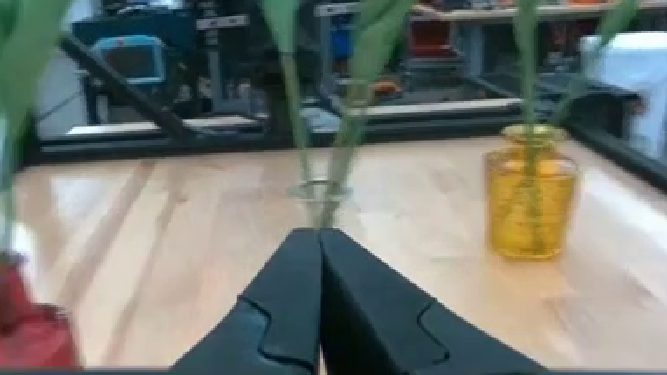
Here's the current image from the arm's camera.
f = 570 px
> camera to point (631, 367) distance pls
About 36.2cm from the camera.
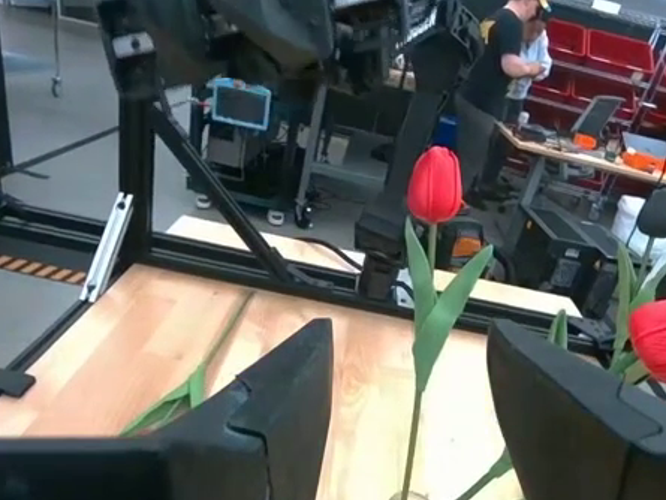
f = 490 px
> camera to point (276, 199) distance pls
About 297.6cm from the camera.
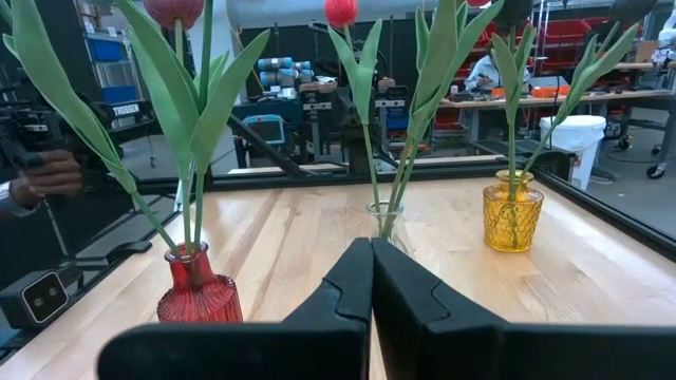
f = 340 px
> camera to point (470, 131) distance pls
About 325.0cm from the camera.
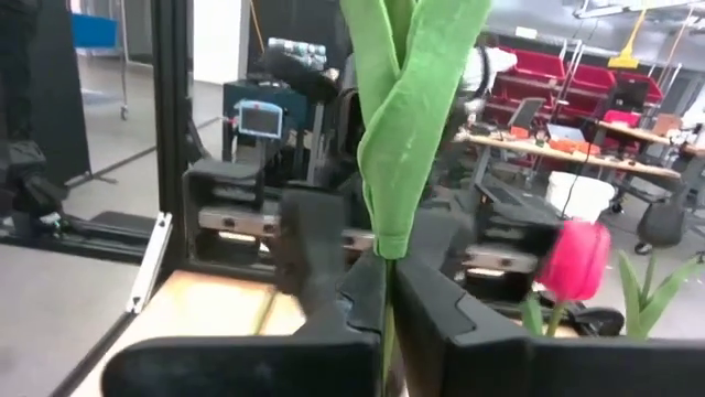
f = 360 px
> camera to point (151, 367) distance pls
About 3.4cm from the camera.
